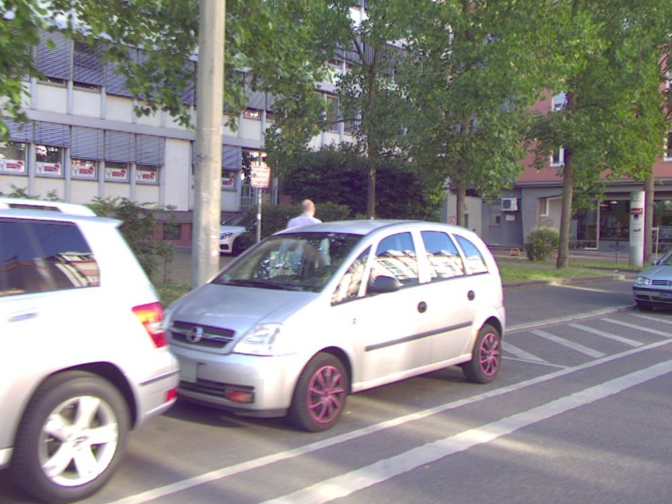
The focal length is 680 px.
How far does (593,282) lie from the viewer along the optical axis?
19333 mm

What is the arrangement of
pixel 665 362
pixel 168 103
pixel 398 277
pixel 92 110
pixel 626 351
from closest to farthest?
pixel 398 277 < pixel 665 362 < pixel 626 351 < pixel 168 103 < pixel 92 110

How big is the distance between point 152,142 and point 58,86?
446 cm

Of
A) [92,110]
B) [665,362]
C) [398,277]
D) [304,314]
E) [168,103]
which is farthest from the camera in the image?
[92,110]

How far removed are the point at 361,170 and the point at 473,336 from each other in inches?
816

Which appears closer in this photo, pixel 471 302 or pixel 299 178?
pixel 471 302

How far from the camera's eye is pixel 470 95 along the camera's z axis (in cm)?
1609

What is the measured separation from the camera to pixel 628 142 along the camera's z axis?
2100cm

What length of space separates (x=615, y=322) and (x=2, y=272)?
11090mm

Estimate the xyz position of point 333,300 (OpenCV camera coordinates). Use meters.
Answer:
(-0.03, 0.36, 5.33)

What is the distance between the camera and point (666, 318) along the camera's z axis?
43.3 ft

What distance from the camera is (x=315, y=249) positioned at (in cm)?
729

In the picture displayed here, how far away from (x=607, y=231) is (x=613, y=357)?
120 ft

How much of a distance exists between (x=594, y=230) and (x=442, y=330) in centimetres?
4129

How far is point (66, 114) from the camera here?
23555 millimetres

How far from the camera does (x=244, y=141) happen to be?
30359 millimetres

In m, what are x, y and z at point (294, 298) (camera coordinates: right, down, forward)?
(-0.33, 0.34, 5.21)

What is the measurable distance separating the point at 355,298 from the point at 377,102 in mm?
15734

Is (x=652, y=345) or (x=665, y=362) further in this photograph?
(x=652, y=345)

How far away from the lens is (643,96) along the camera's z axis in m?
24.9

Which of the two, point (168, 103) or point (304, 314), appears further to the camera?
point (168, 103)

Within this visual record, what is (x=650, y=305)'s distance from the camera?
610 inches

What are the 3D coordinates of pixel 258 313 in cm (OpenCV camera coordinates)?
(-59, 45, 512)
